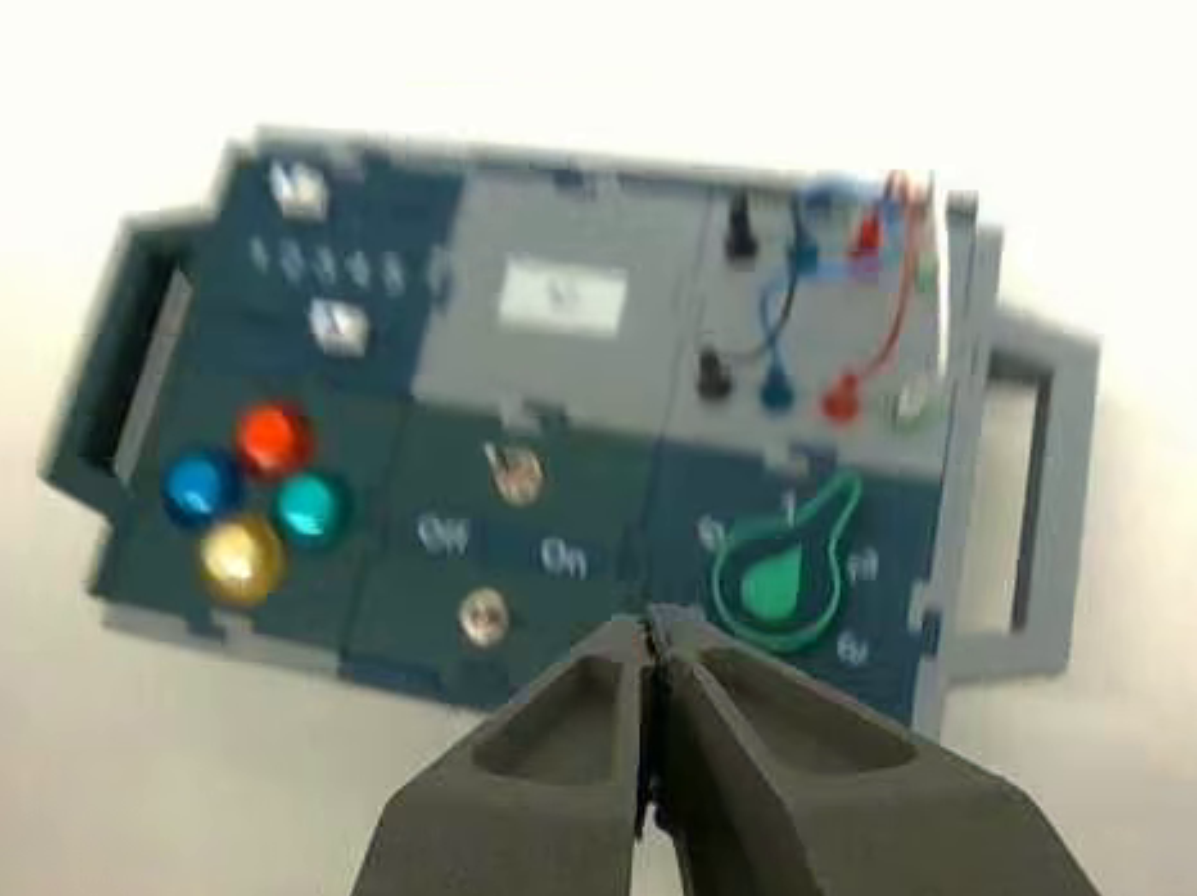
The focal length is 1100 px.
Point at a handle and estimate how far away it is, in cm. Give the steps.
Position in the image: (155, 245)
Edge pixels: (79, 502), (156, 225)
Size in pixels = sqrt((156 - 79)^2 + (502 - 225)^2) = 288 px
Actual size: about 12.2 cm
Distance from the camera = focal length * actual size / size in pixels = 1100 * 12.2 / 288 = 46.6 cm
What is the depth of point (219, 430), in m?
0.431
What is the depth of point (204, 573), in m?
0.413
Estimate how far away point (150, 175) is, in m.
0.582
